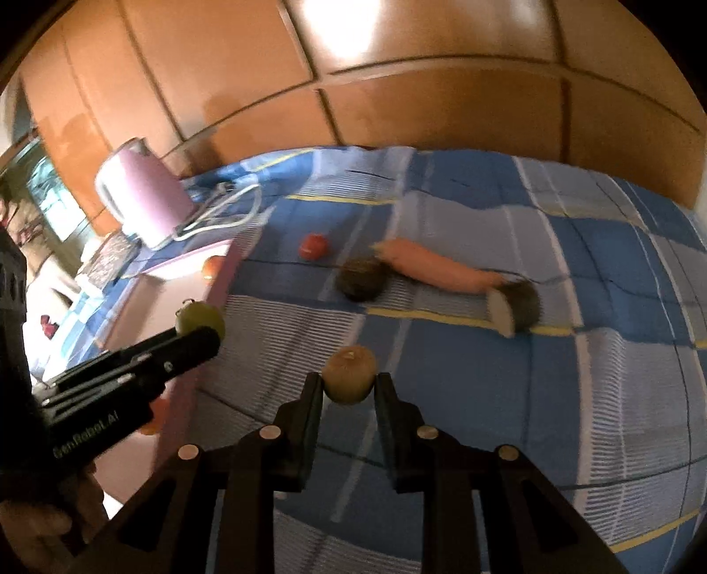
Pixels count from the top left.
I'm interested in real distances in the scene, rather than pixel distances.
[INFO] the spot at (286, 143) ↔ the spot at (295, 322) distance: 39.4 centimeters
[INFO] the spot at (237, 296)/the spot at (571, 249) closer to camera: the spot at (571, 249)
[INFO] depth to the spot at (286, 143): 43.7 centimeters
